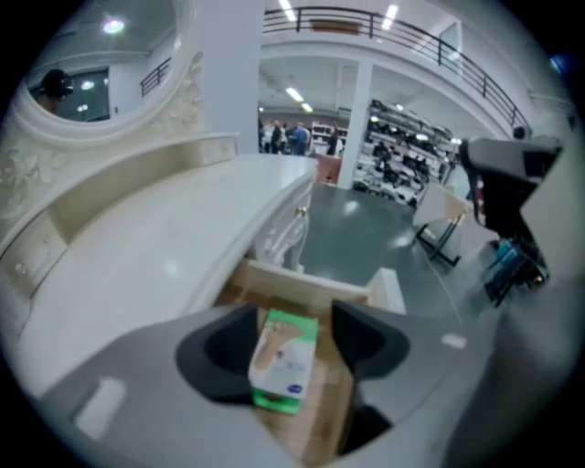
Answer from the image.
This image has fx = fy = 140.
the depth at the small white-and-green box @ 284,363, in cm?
About 13 cm.
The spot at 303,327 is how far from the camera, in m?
About 0.17 m.
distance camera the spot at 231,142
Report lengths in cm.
About 41 cm.
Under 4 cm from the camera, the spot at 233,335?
No.
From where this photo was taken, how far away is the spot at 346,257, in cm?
About 114 cm.
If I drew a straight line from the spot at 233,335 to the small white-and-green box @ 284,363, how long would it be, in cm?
About 12 cm.
